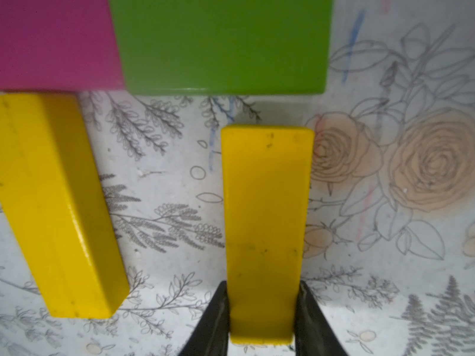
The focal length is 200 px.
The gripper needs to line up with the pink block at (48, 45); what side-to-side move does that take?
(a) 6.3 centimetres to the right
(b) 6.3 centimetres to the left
b
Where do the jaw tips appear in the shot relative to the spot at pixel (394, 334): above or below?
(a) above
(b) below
a
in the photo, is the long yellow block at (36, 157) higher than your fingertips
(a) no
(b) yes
b
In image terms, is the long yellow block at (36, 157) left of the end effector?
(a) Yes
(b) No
a
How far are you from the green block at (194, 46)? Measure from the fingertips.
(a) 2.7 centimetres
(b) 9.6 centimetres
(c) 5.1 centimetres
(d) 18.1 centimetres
b
